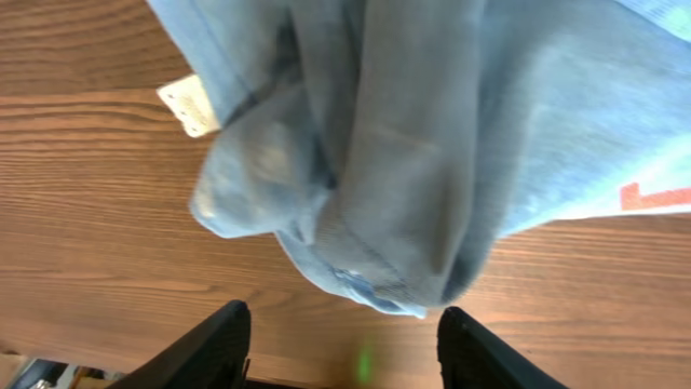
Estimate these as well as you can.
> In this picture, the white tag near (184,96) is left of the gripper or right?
left
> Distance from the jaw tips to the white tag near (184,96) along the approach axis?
about 8.9 centimeters
